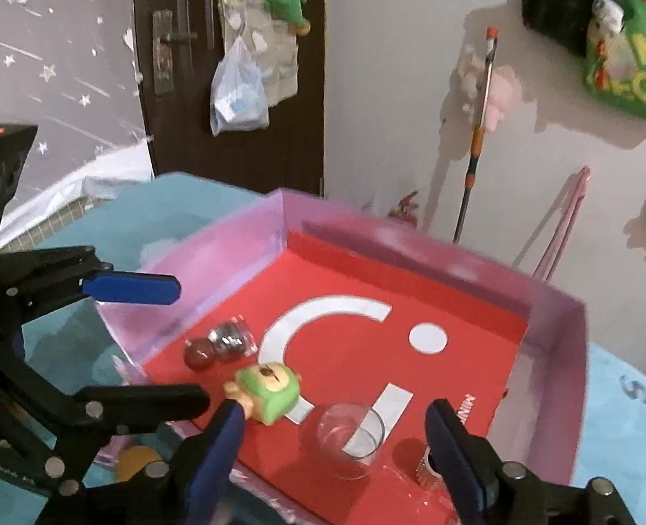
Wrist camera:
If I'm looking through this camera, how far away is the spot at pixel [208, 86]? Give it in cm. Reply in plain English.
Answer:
From the viewpoint of this photo, the spot at pixel [208, 86] is 87.3 centimetres away.
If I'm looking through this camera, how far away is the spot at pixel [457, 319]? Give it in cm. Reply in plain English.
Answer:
From the viewpoint of this photo, the spot at pixel [457, 319] is 27.1 centimetres away.
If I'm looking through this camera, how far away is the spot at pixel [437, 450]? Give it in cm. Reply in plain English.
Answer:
From the viewpoint of this photo, the spot at pixel [437, 450] is 9.0 centimetres away.
